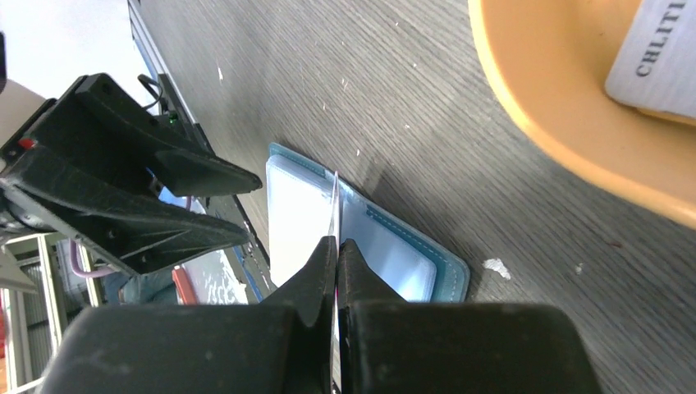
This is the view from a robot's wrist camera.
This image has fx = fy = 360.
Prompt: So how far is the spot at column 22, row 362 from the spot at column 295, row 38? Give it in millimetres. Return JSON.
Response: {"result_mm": 4693}

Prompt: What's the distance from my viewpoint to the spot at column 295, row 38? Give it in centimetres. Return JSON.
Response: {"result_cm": 19.5}

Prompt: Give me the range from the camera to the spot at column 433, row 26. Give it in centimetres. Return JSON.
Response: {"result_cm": 12.1}

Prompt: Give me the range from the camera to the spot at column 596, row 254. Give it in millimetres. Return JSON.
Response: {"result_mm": 97}

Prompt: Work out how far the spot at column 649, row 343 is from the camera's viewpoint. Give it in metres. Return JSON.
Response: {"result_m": 0.091}

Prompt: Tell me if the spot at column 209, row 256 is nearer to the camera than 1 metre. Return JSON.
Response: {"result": true}

